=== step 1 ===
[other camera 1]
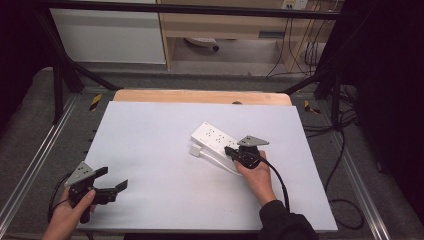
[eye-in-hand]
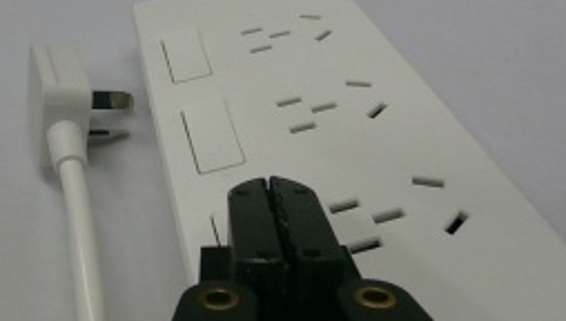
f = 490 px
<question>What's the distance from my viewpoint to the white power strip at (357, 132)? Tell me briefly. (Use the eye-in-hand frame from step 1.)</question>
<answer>It's about 14.3 cm away.</answer>
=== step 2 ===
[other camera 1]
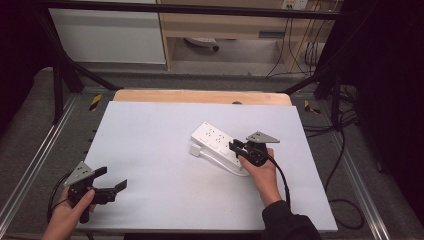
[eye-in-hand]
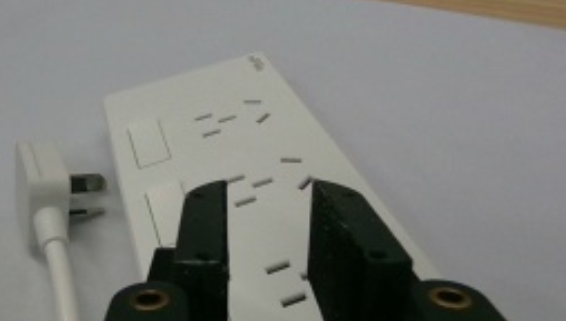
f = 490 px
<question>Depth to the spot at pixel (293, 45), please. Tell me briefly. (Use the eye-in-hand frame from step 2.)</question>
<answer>The depth is 30.3 cm.</answer>
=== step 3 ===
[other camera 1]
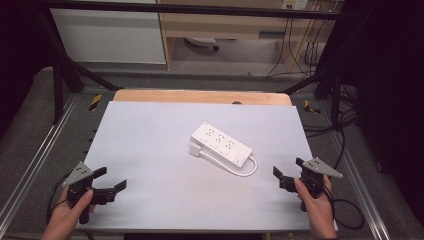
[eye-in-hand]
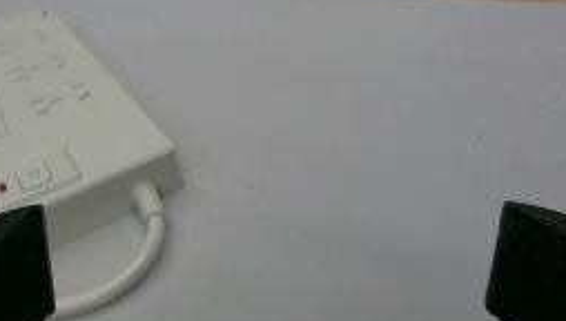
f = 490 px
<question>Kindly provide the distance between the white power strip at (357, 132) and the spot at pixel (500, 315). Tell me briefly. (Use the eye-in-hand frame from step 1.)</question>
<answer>Estimated: 6.1 cm.</answer>
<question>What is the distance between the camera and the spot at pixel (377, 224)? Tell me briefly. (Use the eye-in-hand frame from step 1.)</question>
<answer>Maybe 12.0 cm.</answer>
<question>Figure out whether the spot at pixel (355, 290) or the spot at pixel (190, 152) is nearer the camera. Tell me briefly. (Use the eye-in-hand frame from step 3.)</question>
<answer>Looks like the spot at pixel (355, 290).</answer>
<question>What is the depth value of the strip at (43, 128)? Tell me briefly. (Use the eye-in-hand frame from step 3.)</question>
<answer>I'd say 22.8 cm.</answer>
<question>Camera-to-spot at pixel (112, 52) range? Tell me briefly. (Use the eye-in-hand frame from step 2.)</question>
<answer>It's about 31.7 cm away.</answer>
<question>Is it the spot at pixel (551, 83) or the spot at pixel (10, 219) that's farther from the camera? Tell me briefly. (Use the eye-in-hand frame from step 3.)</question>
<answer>The spot at pixel (551, 83) lies farther out.</answer>
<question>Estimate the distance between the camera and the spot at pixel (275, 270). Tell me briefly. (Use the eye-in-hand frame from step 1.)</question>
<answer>7.5 cm, roughly.</answer>
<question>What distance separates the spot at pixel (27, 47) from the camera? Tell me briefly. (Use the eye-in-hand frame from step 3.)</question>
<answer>It's about 29.6 cm away.</answer>
